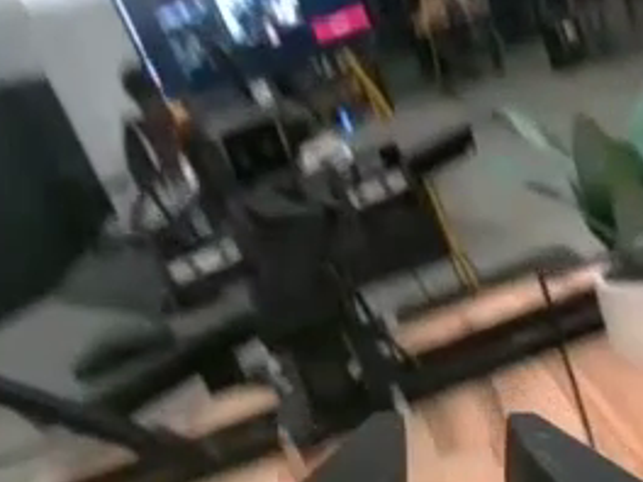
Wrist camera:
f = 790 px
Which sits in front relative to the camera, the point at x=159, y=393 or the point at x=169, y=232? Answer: point at x=169, y=232
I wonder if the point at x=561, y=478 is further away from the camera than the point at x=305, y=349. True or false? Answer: false
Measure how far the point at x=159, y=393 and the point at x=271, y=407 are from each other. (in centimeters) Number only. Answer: 17.4
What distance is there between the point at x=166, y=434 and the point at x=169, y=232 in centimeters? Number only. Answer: 26.6
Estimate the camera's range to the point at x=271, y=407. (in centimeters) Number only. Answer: 77.8
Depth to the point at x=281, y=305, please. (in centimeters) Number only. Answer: 67.7
